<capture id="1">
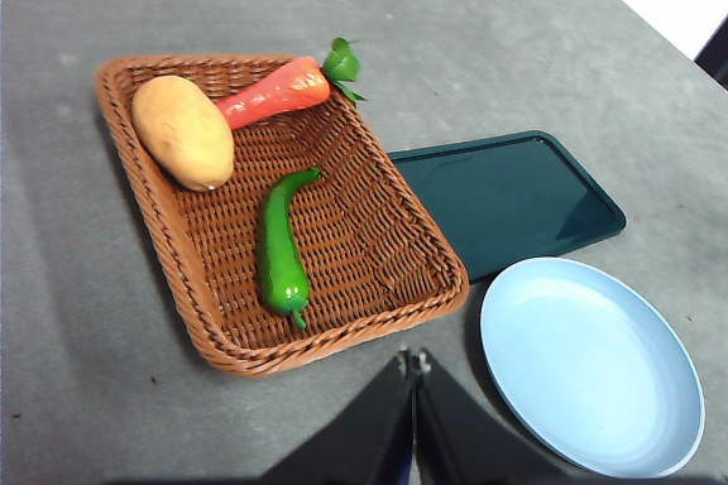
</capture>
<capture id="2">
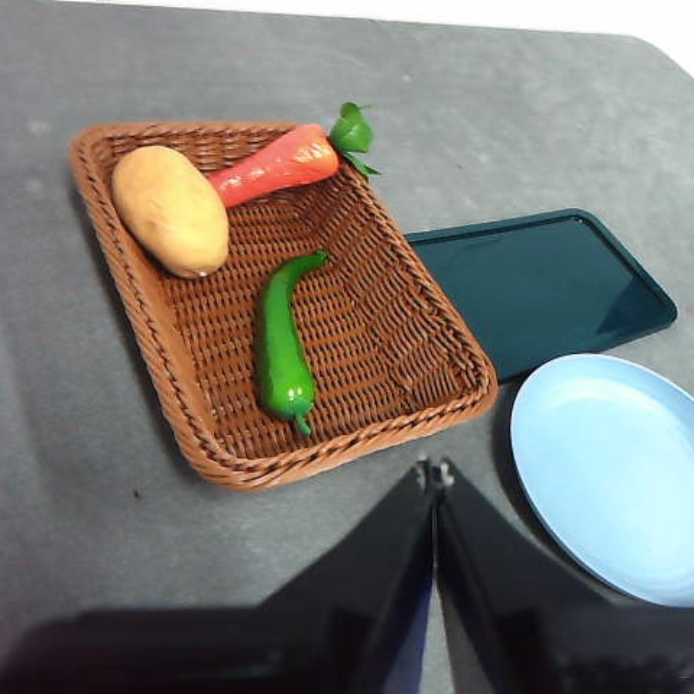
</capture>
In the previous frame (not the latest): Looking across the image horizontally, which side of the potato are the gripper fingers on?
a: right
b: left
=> a: right
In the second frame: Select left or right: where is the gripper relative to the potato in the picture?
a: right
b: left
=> a: right
